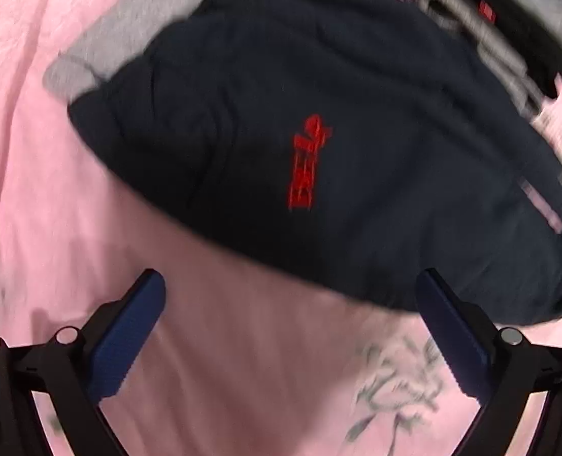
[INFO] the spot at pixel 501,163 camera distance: 0.23 m
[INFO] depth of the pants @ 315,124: 0.16 m
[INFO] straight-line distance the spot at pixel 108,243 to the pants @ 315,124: 0.12 m
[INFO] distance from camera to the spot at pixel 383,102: 0.18 m
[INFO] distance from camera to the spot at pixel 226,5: 0.14 m
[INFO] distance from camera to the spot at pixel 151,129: 0.12 m
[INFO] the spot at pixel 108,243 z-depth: 0.11 m
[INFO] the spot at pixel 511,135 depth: 0.24 m
